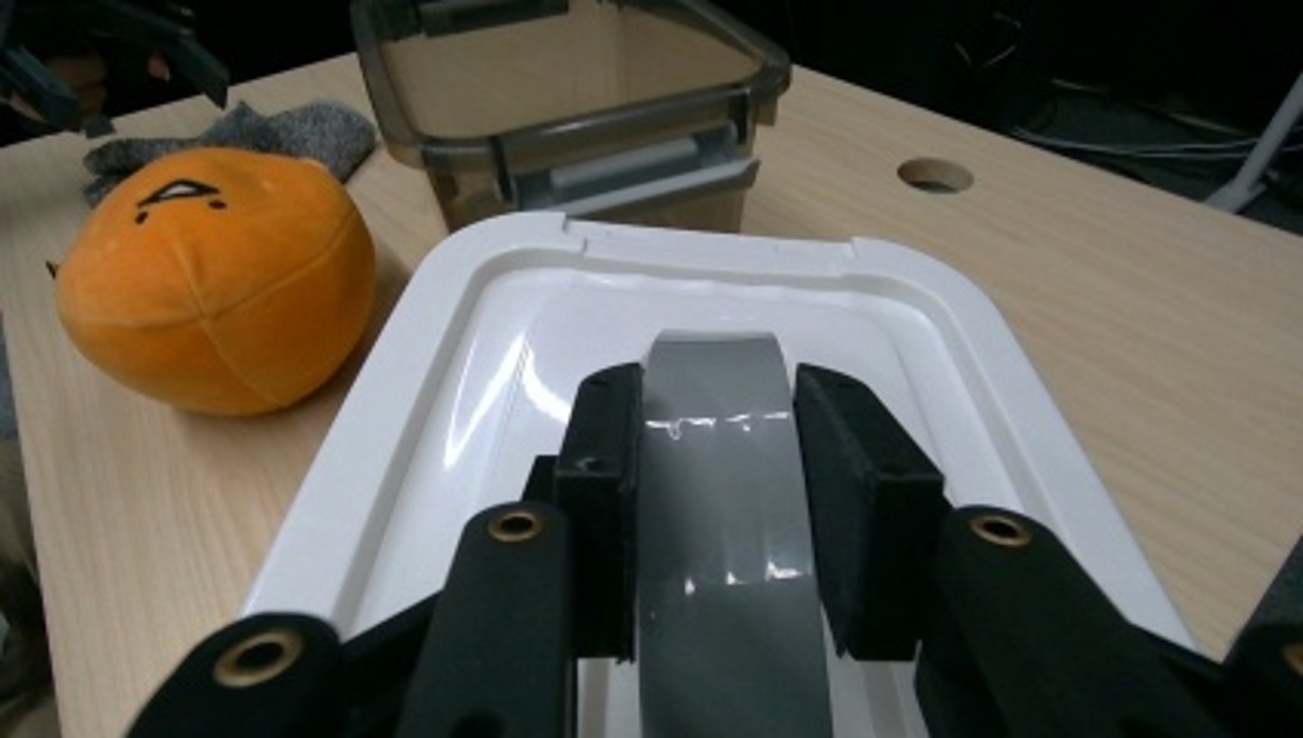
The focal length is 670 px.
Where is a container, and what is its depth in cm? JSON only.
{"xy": [600, 81], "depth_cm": 45.2}
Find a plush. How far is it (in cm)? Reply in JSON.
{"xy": [213, 284], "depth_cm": 24.9}
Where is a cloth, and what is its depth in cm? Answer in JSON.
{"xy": [324, 130], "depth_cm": 48.9}
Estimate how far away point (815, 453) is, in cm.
8.8
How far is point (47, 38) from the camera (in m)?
0.397
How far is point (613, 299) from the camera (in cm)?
19.1
